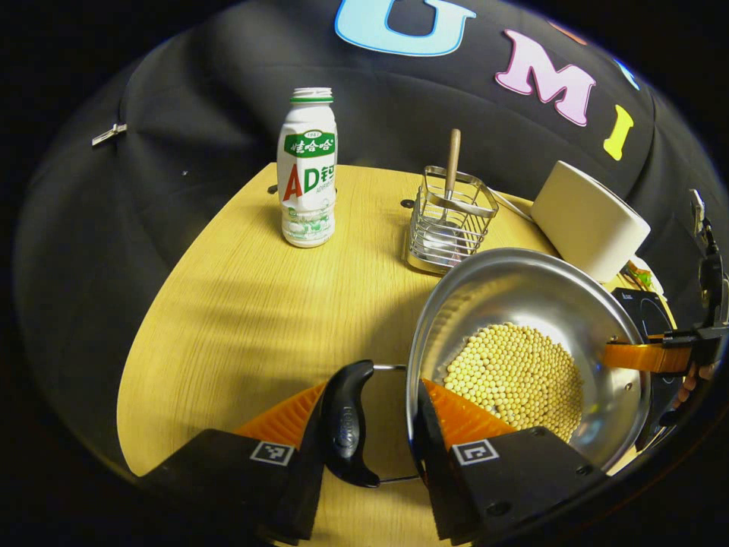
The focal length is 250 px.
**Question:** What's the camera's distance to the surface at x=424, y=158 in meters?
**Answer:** 0.565

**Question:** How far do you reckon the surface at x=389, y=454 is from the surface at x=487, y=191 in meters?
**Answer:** 0.300

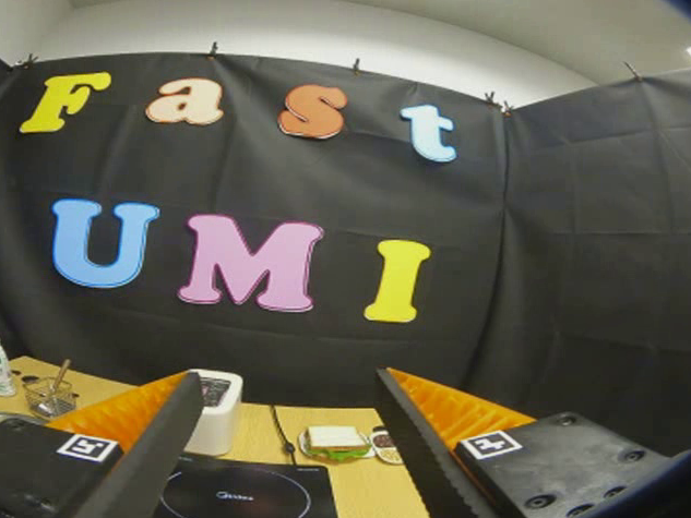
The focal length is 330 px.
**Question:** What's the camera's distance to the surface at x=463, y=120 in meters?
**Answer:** 0.935

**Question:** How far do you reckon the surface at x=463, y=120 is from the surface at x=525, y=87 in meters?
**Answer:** 0.528

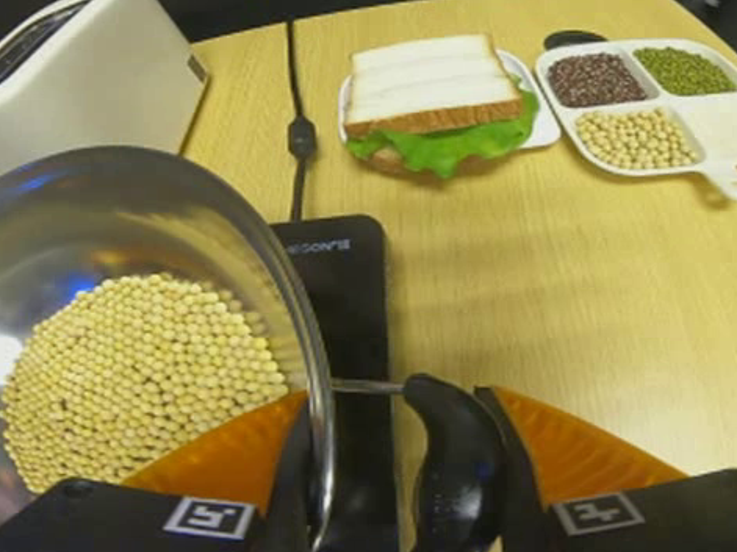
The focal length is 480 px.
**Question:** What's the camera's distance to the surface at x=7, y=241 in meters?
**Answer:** 0.190

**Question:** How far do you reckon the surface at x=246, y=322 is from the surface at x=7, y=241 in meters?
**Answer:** 0.146

